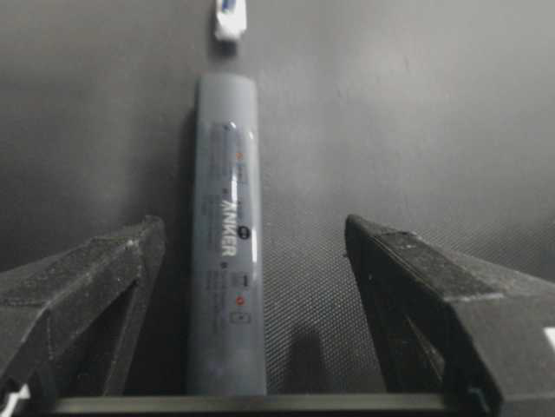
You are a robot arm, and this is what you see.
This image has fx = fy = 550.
(1) Estimate depth: point (552,86). Answer in cm. Tell me briefly.
Solution: It's roughly 26.1 cm from the lens.
(2) If I'm looking through this camera, how far away is point (551,54) (cm)? Tell me briefly.
Solution: Close to 27.1 cm.
(3) Say how far point (551,54) is from point (552,86). Answer in cm. Tell me briefly.
Solution: Roughly 2.1 cm.
